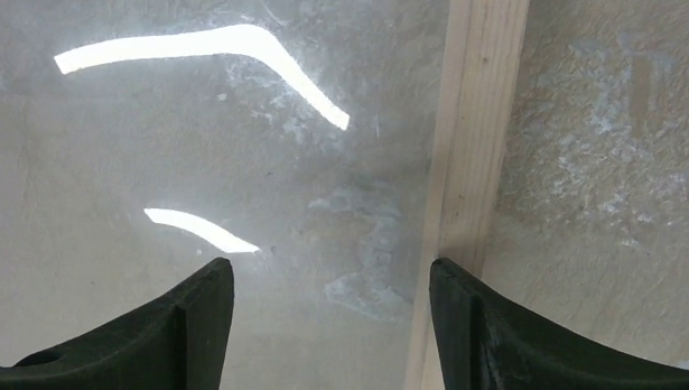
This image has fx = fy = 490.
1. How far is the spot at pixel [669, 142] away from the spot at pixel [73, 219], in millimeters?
223 millimeters
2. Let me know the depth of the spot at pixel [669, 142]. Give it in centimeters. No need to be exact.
14 centimeters
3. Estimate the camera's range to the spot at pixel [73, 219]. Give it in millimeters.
208 millimeters
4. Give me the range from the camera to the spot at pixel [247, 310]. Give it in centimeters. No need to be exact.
20 centimeters
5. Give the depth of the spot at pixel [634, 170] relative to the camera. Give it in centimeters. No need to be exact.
15 centimeters
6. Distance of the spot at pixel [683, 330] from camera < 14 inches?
Yes
